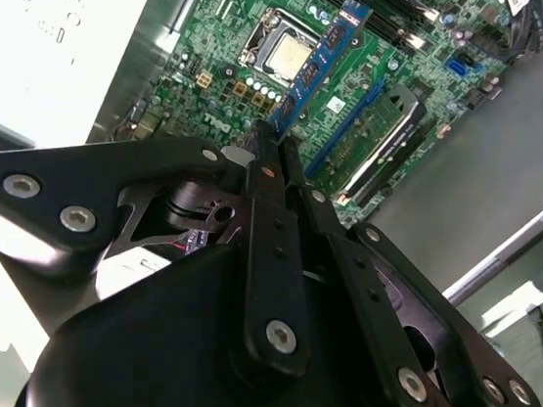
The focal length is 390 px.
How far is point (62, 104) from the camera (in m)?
0.20
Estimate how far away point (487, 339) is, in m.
0.48
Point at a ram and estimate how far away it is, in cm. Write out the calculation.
Position in the image: (326, 54)
Opposite edges: (276, 130), (360, 3)
Size in the image = √((360 - 276)² + (130 - 3)²) = 152 px
Actual size ≈ 5.8 cm
Distance from the camera = focal length · actual size / size in the image = 390 · 5.8 / 152 = 14.9 cm
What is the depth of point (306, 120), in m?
0.35
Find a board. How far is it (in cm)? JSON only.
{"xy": [224, 30], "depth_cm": 31.4}
